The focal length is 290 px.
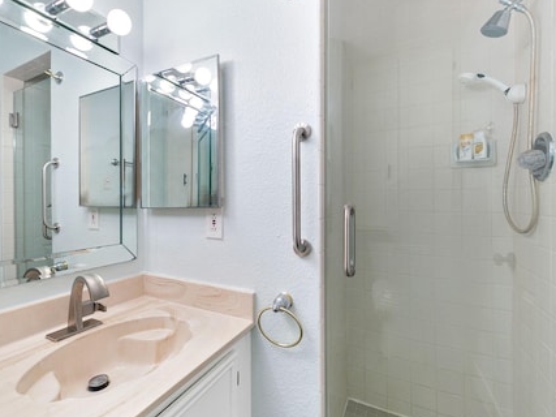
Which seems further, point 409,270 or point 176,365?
point 409,270

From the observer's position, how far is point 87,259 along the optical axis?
3.44 feet

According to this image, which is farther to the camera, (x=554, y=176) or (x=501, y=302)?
(x=501, y=302)

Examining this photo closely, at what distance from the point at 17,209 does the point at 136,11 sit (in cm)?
103

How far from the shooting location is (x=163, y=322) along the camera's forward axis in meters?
1.09

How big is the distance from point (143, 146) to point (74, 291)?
0.67 m

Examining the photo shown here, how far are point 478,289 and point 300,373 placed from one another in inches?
31.6

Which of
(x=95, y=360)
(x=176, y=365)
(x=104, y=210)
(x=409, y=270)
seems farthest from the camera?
(x=409, y=270)

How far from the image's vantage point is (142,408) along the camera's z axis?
59cm

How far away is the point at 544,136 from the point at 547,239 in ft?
1.06

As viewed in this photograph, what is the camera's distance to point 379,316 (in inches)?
53.5

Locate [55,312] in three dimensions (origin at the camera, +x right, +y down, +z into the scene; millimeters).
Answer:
(-777, 357, 921)

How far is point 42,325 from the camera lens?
34.7 inches

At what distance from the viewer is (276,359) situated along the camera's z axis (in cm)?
109

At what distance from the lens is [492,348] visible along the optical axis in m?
1.26

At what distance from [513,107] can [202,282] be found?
1.32 meters

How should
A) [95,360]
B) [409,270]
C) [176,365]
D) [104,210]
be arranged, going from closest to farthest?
[176,365] < [95,360] < [104,210] < [409,270]

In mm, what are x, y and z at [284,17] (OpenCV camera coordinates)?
(11, -689, 1042)

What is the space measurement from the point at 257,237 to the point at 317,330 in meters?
0.38

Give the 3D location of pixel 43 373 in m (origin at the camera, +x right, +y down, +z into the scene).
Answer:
(-0.67, 0.47, 0.76)

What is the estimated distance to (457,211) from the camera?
1277mm

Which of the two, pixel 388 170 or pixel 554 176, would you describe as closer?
pixel 554 176

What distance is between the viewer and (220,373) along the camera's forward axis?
90 cm
